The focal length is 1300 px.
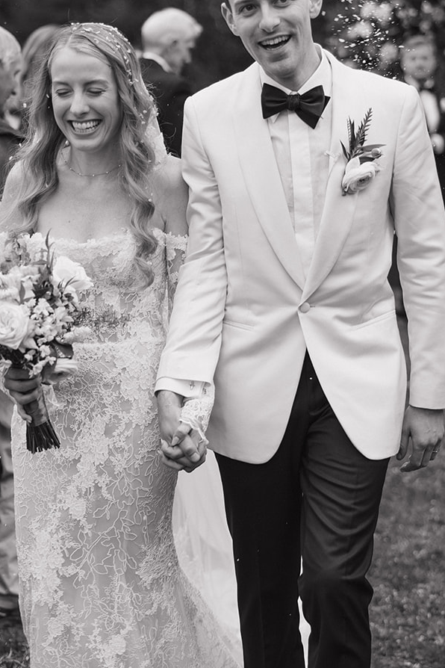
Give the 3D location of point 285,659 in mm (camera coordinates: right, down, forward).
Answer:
(175, 900, 3629)

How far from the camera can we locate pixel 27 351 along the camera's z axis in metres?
3.36

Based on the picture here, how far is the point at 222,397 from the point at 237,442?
0.13 metres

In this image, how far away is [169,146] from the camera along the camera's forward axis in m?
5.49

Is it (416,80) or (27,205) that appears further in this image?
(416,80)

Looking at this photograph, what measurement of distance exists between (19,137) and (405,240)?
96.9 inches

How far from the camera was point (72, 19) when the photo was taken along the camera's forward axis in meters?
3.99

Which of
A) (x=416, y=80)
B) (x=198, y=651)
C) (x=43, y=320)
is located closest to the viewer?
(x=43, y=320)

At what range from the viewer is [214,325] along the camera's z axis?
350cm

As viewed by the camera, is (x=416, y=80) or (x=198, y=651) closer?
(x=198, y=651)

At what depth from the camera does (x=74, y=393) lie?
12.3ft

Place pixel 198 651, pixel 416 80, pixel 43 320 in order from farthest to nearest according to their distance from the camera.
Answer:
1. pixel 416 80
2. pixel 198 651
3. pixel 43 320

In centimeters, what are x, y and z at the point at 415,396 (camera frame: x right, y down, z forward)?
(51, 16, 344)

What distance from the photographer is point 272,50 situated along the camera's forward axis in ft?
11.3

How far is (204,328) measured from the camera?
348 centimetres

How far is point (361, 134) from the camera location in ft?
11.0

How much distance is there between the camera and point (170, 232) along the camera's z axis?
3.83 meters

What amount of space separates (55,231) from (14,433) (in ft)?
1.97

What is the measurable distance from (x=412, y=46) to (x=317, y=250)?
8.82 feet

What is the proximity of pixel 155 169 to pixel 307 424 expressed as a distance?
92 centimetres

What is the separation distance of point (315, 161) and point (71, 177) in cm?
82

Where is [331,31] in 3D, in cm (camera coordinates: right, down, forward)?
(38, -106, 454)
